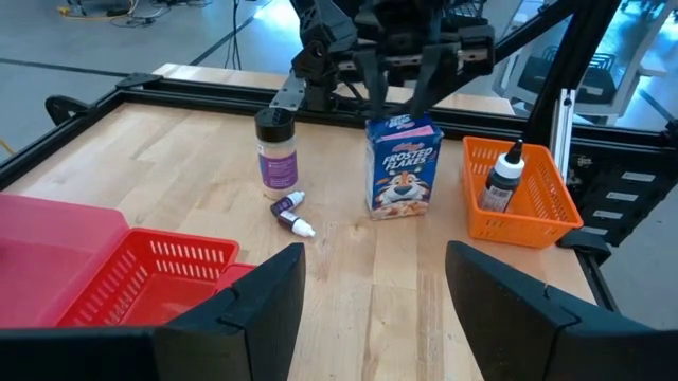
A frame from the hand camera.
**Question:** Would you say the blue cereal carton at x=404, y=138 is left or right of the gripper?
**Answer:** right

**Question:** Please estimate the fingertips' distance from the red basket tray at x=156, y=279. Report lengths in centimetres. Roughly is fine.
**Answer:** 32

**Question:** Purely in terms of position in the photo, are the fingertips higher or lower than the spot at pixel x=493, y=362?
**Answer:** higher

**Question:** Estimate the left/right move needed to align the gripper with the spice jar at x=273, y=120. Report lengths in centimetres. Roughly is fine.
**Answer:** left 9

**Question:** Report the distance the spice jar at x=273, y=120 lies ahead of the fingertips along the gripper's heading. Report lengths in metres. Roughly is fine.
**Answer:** 0.29

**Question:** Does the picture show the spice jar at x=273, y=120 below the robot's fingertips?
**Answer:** no

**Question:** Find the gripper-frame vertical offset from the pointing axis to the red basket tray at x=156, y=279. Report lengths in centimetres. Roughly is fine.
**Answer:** down 15

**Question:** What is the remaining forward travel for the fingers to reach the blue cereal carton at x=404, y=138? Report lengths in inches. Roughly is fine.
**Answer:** 10

